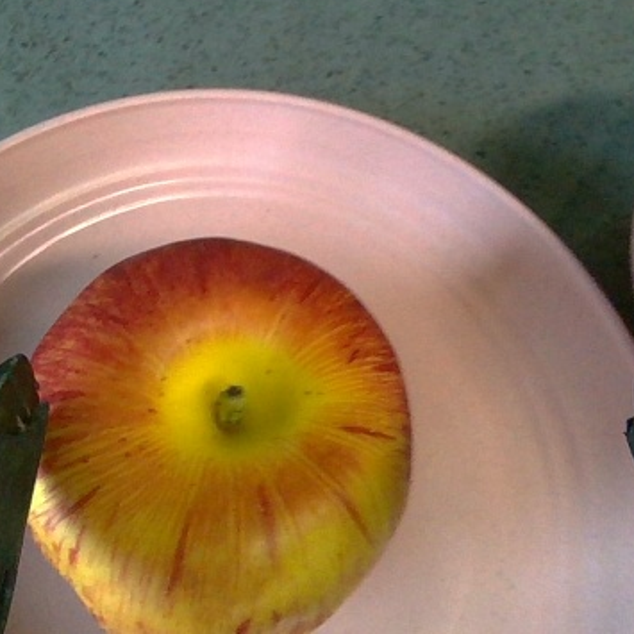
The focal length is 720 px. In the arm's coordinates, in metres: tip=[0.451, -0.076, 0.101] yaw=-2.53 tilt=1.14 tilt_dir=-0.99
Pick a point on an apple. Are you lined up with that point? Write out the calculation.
Apple: at (227, 463)
Where the gripper would land if lowered straight down: (308, 398)
Error right in the image ≈ -0.012 m
Error up in the image ≈ -0.011 m
Image right, in the arm's axes = (cos(yaw), sin(yaw)) = (cos(-2.53), sin(-2.53)) = (-0.819, -0.574)
Image up, in the arm's axes = (-sin(yaw), cos(yaw)) = (0.574, -0.819)
Move = error right · image right + error up · image up = -0.012 · (-0.819, -0.574) + (-0.011) · (0.574, -0.819) = (0.004, 0.016) m
Target = tip + move = (0.451, -0.076) + (0.004, 0.016) = (0.455, -0.060) m
Length of the move = √(0.004² + 0.016²) = 0.016 m
Lined up (within 0.02 m)? 0.016 < 0.02, so yes
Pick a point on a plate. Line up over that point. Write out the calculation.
Plate: at (529, 522)
Where the gripper would land if lowered straight down: (308, 398)
Error right in the image ≈ 0.061 m
Error up in the image ≈ -0.004 m
Image right, in the arm's axes = (cos(yaw), sin(yaw)) = (cos(-2.53), sin(-2.53)) = (-0.819, -0.574)
Image up, in the arm's axes = (-sin(yaw), cos(yaw)) = (0.574, -0.819)
Move = error right · image right + error up · image up = 0.061 · (-0.819, -0.574) + (-0.004) · (0.574, -0.819) = (-0.052, -0.032) m
Target = tip + move = (0.451, -0.076) + (-0.052, -0.032) = (0.399, -0.108) m
Length of the move = √((-0.052)² + (-0.032)²) = 0.061 m
Lined up already (within 0.02 m)? 0.061 ≥ 0.02, so no
